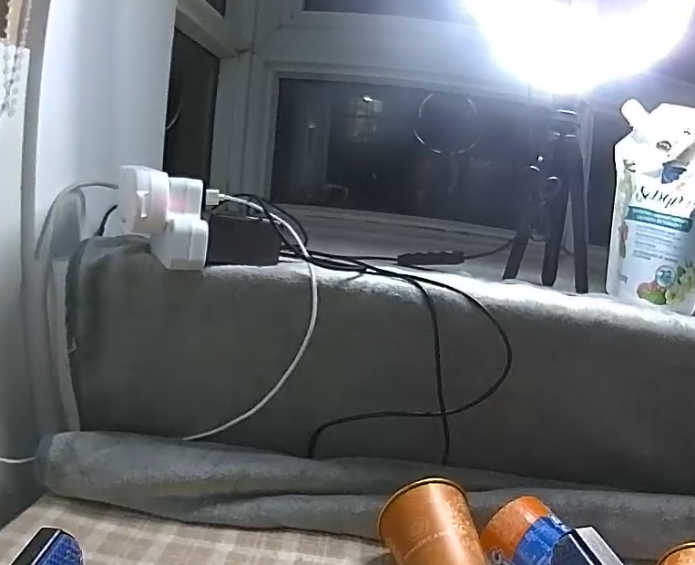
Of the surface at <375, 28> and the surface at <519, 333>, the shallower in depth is the surface at <519, 333>.
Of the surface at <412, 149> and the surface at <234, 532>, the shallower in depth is the surface at <234, 532>.
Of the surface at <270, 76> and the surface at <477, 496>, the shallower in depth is the surface at <477, 496>.
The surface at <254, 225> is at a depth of 0.452 m.
